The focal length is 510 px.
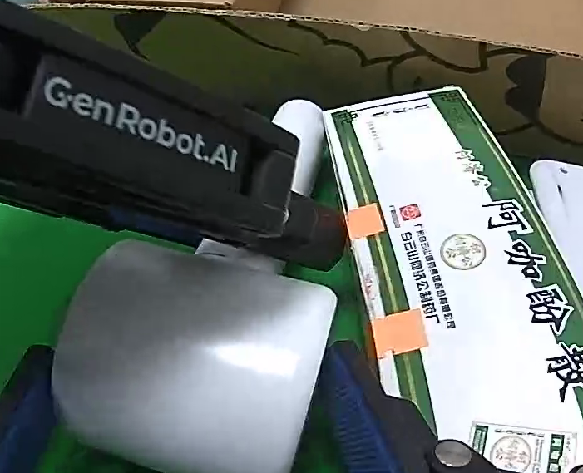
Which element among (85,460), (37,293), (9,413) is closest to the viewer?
(9,413)

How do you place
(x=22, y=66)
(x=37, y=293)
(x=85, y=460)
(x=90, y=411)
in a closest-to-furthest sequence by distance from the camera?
(x=22, y=66) < (x=90, y=411) < (x=85, y=460) < (x=37, y=293)

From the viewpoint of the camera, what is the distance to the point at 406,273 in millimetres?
140

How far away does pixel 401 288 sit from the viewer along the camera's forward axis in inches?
5.39

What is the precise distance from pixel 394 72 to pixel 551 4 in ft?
0.598

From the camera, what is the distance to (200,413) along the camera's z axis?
0.338 ft

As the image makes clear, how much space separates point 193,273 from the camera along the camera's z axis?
11.7 cm

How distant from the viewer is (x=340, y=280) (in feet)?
0.577

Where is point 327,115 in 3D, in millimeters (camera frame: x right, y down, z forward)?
(14, -46, 192)

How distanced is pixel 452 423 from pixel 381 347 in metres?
0.027

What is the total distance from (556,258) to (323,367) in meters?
0.076

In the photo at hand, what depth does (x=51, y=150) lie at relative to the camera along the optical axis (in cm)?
5.7

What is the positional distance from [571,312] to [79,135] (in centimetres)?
12.8

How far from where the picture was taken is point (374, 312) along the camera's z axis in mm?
133

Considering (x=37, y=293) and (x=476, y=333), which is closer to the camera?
(x=476, y=333)

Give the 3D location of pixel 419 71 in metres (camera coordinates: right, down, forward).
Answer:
(0.059, -0.071, 0.214)

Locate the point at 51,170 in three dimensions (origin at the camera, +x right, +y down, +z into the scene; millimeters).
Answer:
(-31, -9, 62)

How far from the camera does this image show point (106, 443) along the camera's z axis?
10.9 cm

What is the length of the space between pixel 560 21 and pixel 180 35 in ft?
0.825

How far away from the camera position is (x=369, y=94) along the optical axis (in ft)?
0.771

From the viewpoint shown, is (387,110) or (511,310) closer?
(511,310)

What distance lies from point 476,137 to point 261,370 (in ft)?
0.381

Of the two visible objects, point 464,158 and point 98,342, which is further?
point 464,158
